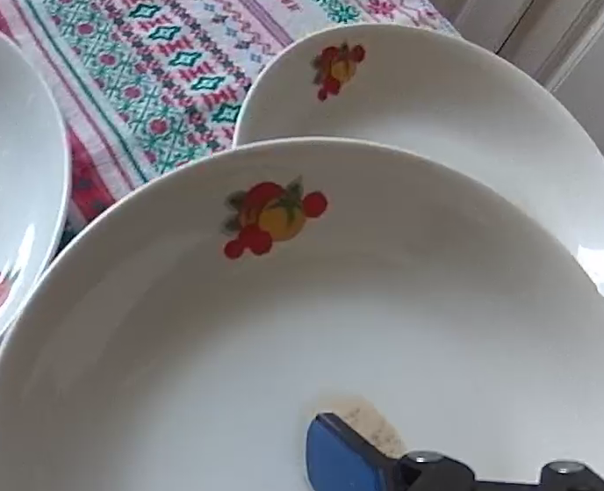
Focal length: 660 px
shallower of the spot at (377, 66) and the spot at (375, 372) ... The spot at (375, 372).
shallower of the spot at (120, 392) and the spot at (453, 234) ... The spot at (120, 392).
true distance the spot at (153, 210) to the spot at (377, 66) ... 16.3cm.
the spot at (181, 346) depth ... 15.1cm.
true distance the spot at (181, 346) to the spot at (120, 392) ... 1.8cm.
